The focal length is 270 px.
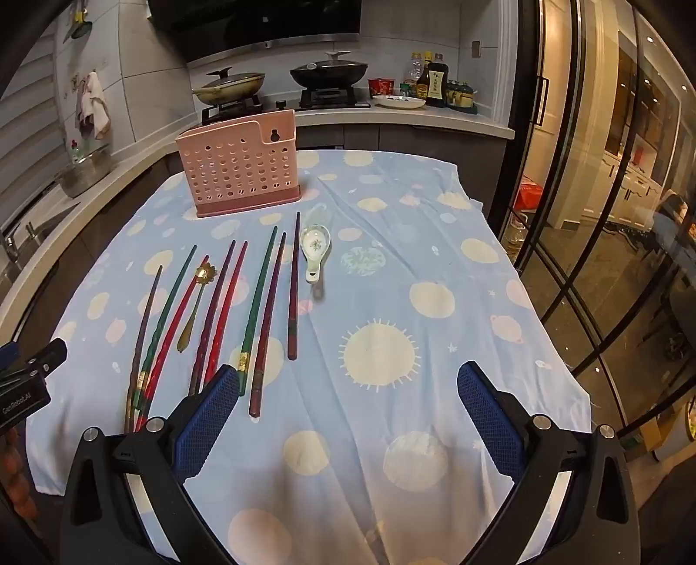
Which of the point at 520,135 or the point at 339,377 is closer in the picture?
the point at 339,377

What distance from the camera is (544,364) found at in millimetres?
209

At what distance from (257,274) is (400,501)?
0.265 metres

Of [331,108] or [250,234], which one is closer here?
[250,234]

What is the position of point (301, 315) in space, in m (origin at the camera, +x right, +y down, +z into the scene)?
(-0.046, 0.022, 0.255)

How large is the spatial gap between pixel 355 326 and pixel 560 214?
7.799 feet

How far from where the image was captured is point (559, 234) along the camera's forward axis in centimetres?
172.5

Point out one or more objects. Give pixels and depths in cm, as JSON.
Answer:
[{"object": "white ceramic spoon", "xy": [315, 248], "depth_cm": 31.9}, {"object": "gold flower-headed spoon", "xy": [195, 300], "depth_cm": 26.8}, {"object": "pink perforated utensil holder", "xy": [240, 167], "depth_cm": 35.0}]

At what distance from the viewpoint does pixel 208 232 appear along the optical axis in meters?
0.358

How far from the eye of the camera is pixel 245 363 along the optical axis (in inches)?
8.49

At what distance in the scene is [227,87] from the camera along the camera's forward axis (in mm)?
750

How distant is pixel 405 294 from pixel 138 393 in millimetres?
290

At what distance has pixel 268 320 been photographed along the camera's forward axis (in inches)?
9.84

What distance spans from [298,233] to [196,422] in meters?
0.300

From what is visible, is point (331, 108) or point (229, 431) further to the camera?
point (331, 108)

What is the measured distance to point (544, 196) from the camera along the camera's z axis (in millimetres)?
699

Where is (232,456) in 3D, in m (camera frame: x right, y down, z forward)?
(-0.088, 0.123, 0.162)

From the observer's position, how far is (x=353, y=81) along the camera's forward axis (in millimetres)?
844
